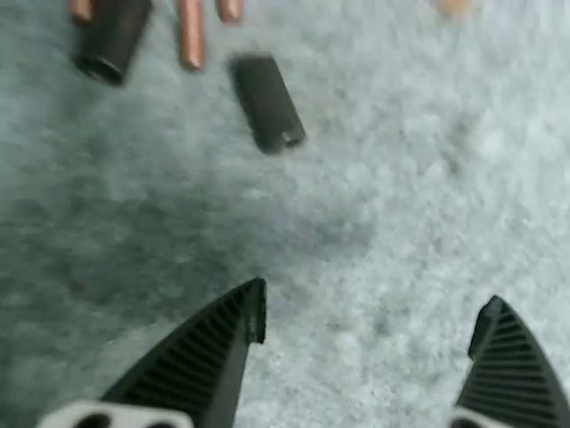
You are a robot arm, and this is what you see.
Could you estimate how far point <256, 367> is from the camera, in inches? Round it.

5 in

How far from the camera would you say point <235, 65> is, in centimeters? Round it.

16 cm

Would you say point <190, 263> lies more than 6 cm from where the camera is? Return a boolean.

true

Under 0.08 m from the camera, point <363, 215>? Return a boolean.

false

